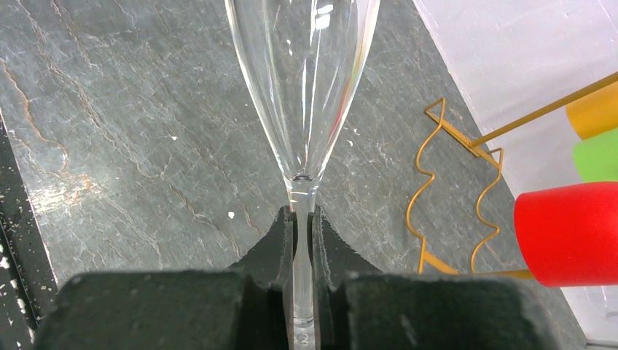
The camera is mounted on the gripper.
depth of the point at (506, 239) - 56.4 centimetres
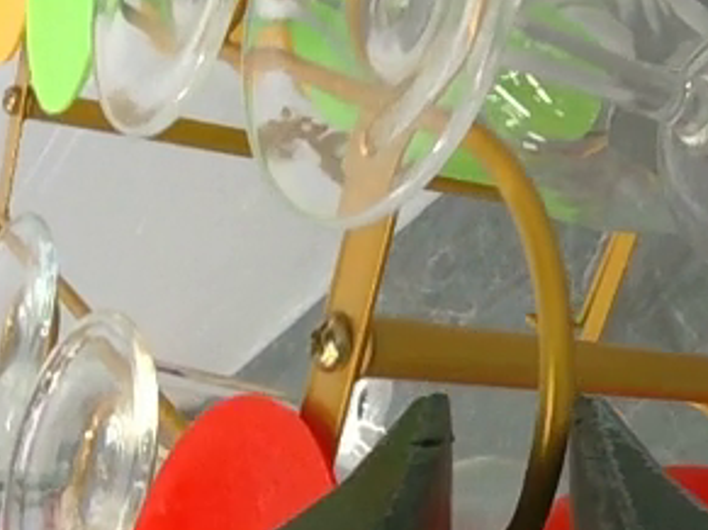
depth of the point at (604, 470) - 10.8 centimetres
